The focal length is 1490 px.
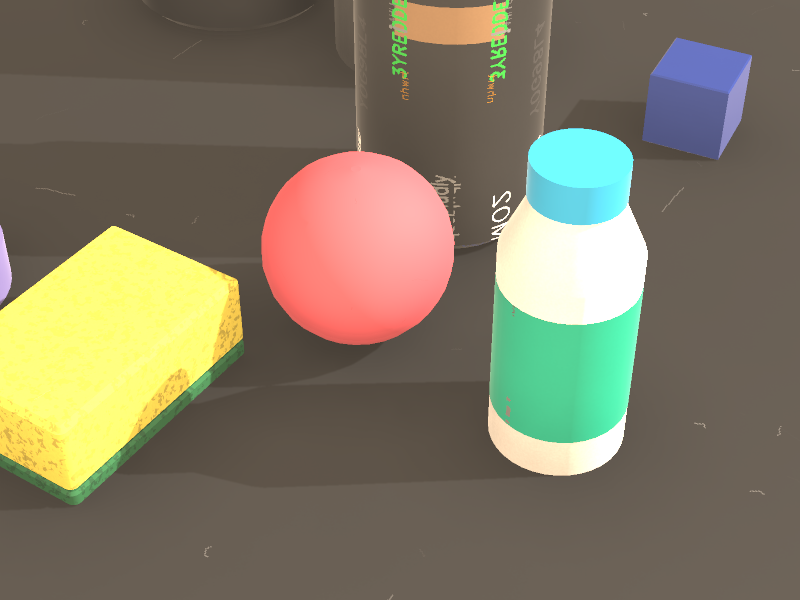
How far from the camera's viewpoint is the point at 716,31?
695 mm

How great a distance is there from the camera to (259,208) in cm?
59.0

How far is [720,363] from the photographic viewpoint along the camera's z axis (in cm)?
52.0

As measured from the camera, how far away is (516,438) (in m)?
0.476

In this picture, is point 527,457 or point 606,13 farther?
point 606,13

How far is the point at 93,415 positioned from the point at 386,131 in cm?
15.4

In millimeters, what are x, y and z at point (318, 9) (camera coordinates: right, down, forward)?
(-39, -139, 711)

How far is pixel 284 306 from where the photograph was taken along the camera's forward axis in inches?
19.94

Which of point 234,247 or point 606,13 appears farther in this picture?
point 606,13

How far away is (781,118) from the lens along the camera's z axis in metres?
0.638

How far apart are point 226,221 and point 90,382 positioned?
136 millimetres

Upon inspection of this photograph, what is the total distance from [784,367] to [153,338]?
0.712ft

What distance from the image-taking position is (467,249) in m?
0.569

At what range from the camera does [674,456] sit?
48.6cm

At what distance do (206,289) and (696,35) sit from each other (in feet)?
1.000

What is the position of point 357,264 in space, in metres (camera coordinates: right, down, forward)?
(-0.014, -0.012, 0.483)

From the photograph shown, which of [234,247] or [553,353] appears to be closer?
[553,353]

